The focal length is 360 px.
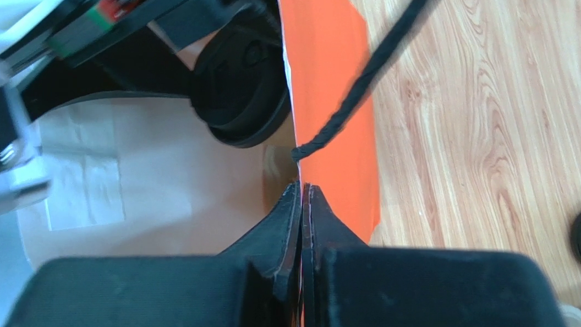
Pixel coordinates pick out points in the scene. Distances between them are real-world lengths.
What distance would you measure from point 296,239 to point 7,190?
0.073m

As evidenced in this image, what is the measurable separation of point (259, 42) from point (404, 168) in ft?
0.919

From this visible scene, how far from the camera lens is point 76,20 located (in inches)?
4.18

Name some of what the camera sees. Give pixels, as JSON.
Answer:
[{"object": "paper bag", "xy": [329, 79]}]

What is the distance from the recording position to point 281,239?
0.090m

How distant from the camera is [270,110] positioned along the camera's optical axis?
0.204m

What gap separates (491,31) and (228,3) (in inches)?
18.00

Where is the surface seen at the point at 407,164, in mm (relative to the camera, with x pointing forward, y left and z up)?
(426, -143, -1)

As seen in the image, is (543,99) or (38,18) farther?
(543,99)

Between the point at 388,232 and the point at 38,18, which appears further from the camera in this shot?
the point at 388,232

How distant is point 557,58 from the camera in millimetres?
454

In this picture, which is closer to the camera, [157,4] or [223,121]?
[157,4]

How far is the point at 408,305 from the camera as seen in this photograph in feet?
0.102

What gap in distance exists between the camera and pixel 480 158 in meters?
0.432

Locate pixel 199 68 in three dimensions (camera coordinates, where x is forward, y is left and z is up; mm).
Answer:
(235, 60, 63)

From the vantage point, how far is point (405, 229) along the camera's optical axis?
0.416m

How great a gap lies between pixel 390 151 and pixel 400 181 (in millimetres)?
38

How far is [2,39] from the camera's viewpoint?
98 millimetres
